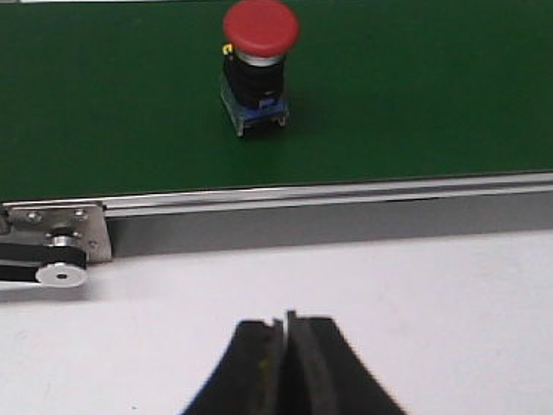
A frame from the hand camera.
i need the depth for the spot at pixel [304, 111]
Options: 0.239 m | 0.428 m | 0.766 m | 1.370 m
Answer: 0.428 m
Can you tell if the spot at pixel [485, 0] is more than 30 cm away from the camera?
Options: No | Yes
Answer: Yes
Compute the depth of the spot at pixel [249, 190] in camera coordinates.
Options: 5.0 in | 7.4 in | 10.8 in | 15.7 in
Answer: 15.7 in
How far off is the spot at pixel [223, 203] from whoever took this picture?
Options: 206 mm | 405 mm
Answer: 405 mm
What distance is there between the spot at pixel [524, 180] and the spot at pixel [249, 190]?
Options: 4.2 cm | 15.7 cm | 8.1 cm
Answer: 15.7 cm
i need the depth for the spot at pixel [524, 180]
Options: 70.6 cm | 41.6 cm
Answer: 41.6 cm
